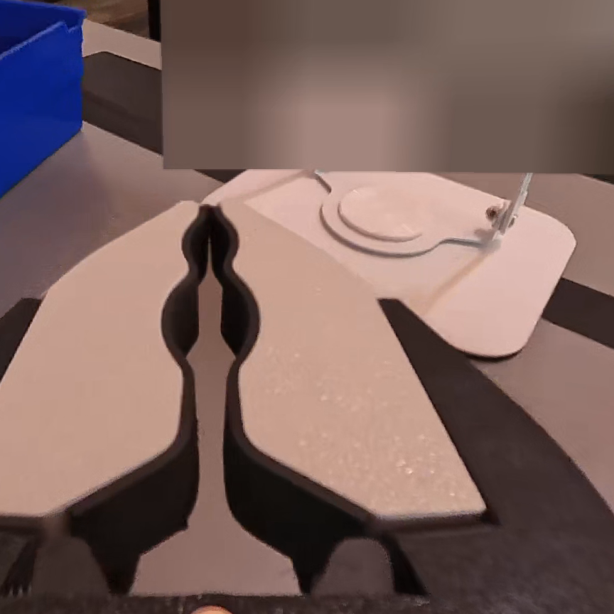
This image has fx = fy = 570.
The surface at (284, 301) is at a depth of 0.10 m.
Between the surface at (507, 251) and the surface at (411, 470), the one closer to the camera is the surface at (411, 470).
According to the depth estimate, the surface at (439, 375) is 0.09 m from the camera.
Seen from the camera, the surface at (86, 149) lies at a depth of 0.45 m.
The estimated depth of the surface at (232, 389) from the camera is 0.08 m.
